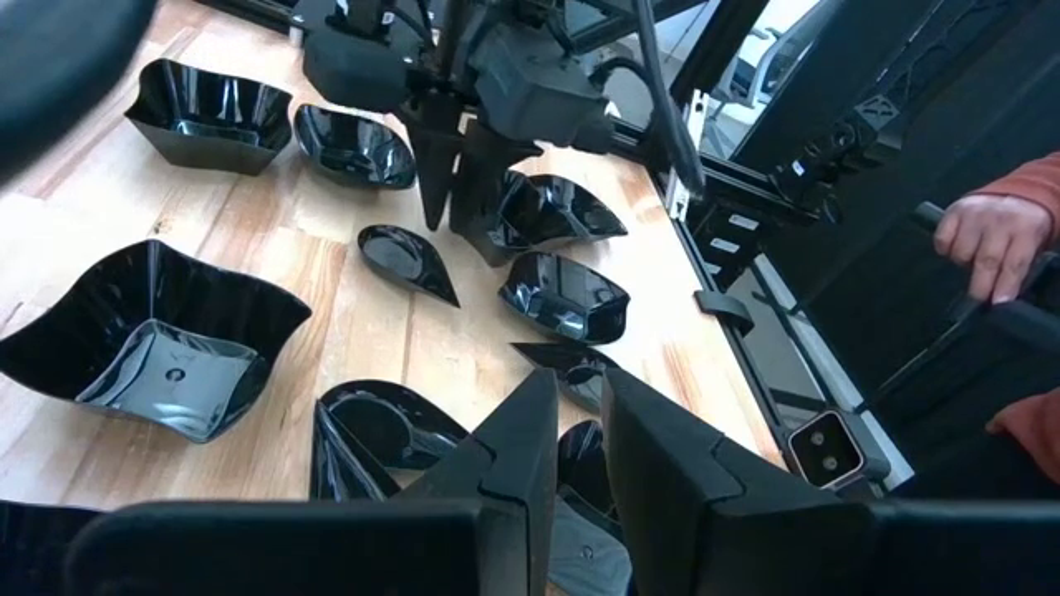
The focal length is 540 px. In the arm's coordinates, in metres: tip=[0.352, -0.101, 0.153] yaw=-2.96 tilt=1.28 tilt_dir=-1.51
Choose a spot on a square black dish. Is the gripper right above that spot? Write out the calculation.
Square black dish: at (207, 115)
Where the gripper would land: below the picture
Offset right in the picture ≈ -0.213 m
Offset up in the picture ≈ 0.311 m
Picture right, in the arm's axes = (cos(yaw), sin(yaw)) = (cos(-2.96), sin(-2.96)) = (-0.984, -0.181)
Picture up, in the arm's axes = (-sin(yaw), cos(yaw)) = (0.181, -0.984)
Move = offset right * picture right + offset up * picture up = -0.213 * (-0.984, -0.181) + 0.311 * (0.181, -0.984) = (0.266, -0.267) m
Target = tip + move = (0.352, -0.101) + (0.266, -0.267) = (0.618, -0.368) m
Length of the move = sqrt(0.266^2 + (-0.267)^2) = 0.377 m
Lined up (within 0.02 m)? 0.377 >= 0.02, so no
